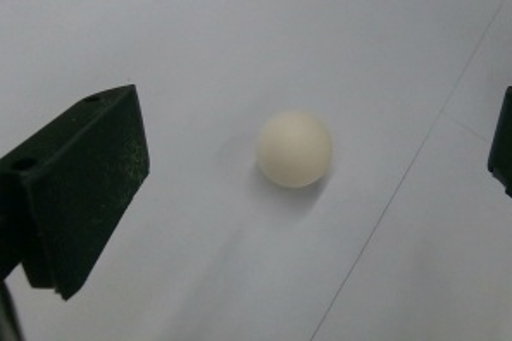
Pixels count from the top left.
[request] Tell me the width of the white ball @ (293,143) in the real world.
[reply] 0.037 m
